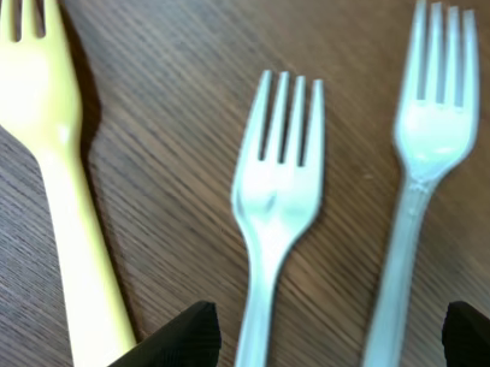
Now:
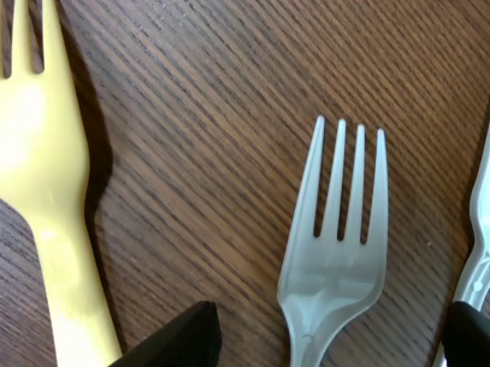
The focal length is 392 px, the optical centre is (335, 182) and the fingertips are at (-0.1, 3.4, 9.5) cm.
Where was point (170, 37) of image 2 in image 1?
[144, 12]
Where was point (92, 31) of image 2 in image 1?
[83, 9]
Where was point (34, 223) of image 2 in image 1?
[40, 158]
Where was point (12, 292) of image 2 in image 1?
[25, 219]
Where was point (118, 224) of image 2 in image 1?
[107, 162]
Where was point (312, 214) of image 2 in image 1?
[257, 144]
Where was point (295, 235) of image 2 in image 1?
[244, 161]
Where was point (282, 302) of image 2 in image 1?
[239, 221]
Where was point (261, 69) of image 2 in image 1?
[217, 33]
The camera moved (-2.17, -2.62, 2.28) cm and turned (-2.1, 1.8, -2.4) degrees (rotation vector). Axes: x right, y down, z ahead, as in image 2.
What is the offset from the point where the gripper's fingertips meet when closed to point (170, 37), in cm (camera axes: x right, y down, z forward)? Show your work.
Match in image 1: (144, 12)
Lens distortion: small
With the camera's turn undone = (144, 12) rotated by (2.1, -1.8, 2.4) degrees = (133, -17)
Shift in y = -17 - 37 = -54 px
Pixels from centre = -17 - 182 = -199 px
Depth = (focal length * move down - pixels from centre * move ahead) / shift = (392 * (-2.62) - (-199) * 2.28) / (-54) = (-1027.04 - (-453.72)) / (-54) = -573.32 / (-54) = 10.6 cm
Right of the camera = (x - centre x) * depth / focal length = (170 - 335) * 10.6 / 392 = -4.5 cm
Down from the camera = (y - centre y) * depth / focal length = (37 - 182) * 10.6 / 392 = -3.9 cm
Offset = (right, down, depth) - fingertips = (-4.5, -3.9, 10.6) - (-0.1, 3.4, 9.5) = (-4.4, -7.3, 1.1) cm
Would closing now pinch that exact spot? no
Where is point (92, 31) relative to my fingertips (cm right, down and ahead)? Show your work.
Match in image 1: (83, 9)
Lens distortion: small
With the camera's turn undone = (83, 9) rotated by (2.1, -1.8, 2.4) degrees = (69, -24)
Shift in y = -24 - 31 = -55 px
Pixels from centre = -24 - 182 = -206 px
Depth = (focal length * move down - pixels from centre * move ahead) / shift = (392 * (-2.62) - (-206) * 2.28) / (-55) = (-1027.04 - (-469.68)) / (-55) = -557.36 / (-55) = 10.1 cm
Right of the camera = (x - centre x) * depth / focal length = (92 - 335) * 10.1 / 392 = -6.3 cm
Down from the camera = (y - centre y) * depth / focal length = (31 - 182) * 10.1 / 392 = -3.9 cm
Offset = (right, down, depth) - fingertips = (-6.3, -3.9, 10.1) - (-0.1, 3.4, 9.5) = (-6.2, -7.3, 0.6) cm
Would closing now pinch that exact spot? no
